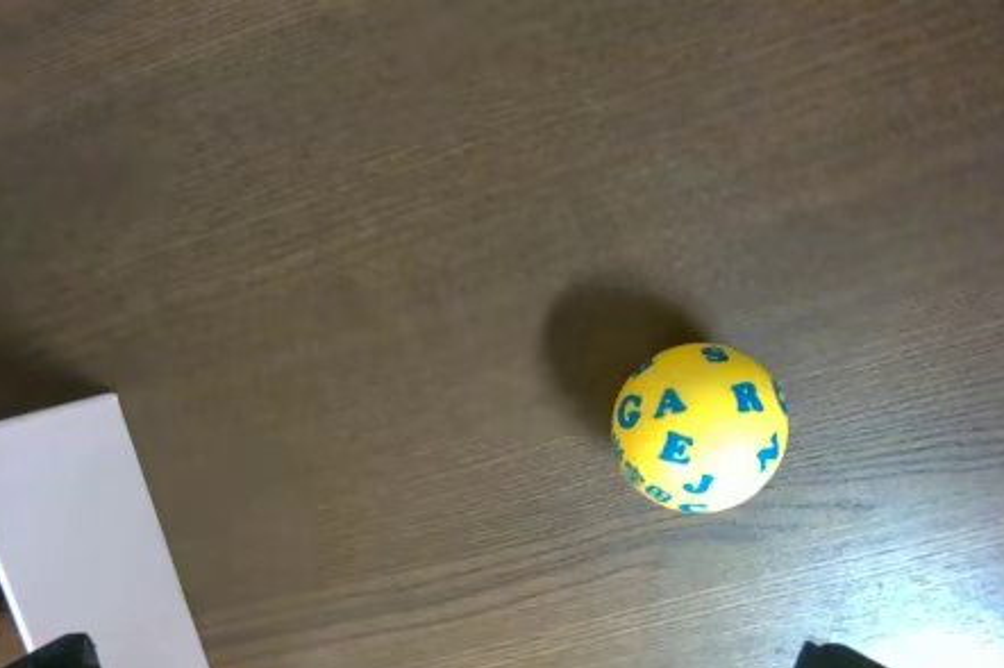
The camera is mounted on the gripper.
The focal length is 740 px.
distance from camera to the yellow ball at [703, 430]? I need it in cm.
The yellow ball at [703, 430] sits about 26.1 cm away.

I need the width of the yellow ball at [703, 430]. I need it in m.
Just about 0.062 m.

